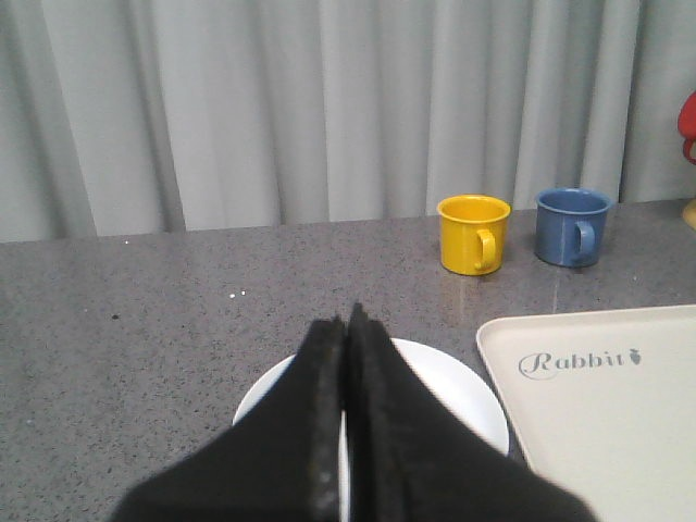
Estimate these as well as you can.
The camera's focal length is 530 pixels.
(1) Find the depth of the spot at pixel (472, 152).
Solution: roughly 73.3 centimetres
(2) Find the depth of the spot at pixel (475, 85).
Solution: roughly 69.6 centimetres
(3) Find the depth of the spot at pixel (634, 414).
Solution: roughly 38.3 centimetres
